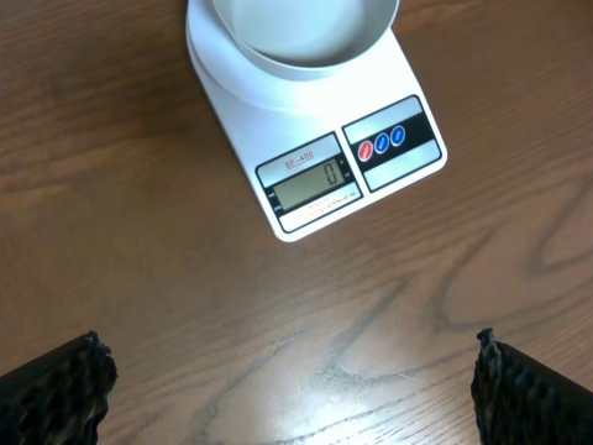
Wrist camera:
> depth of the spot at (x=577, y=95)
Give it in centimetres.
Roughly 35.3 cm
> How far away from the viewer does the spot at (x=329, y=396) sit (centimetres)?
Roughly 31.1 cm
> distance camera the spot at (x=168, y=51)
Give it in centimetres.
Roughly 31.6 cm
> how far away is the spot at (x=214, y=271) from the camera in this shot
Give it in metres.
Roughly 0.308 m
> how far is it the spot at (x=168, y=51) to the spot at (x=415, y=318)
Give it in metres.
Roughly 0.290 m
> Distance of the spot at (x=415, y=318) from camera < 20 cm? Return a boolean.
False
